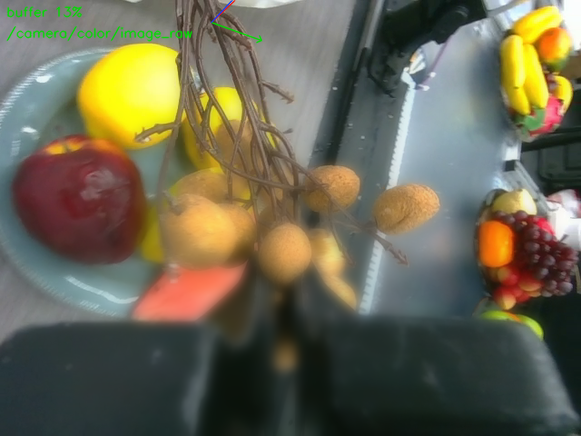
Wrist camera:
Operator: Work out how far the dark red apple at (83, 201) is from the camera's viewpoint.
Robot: around 20.8 cm
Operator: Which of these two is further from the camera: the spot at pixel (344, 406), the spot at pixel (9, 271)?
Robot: the spot at pixel (9, 271)
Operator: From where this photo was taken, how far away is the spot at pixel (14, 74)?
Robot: around 25.0 cm
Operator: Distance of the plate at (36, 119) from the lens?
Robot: around 24.7 cm
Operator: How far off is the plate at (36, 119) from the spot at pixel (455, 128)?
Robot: around 66.1 cm
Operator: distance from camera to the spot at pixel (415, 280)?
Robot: around 55.6 cm
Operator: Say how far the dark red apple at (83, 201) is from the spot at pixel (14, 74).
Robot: around 12.6 cm
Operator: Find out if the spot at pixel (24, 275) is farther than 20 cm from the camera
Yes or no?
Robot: yes
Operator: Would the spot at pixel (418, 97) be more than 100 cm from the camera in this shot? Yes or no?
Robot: no
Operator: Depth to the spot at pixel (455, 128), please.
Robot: around 67.6 cm
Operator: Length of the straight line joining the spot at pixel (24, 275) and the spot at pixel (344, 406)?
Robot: around 29.0 cm
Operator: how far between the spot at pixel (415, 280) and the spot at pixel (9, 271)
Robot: around 50.2 cm
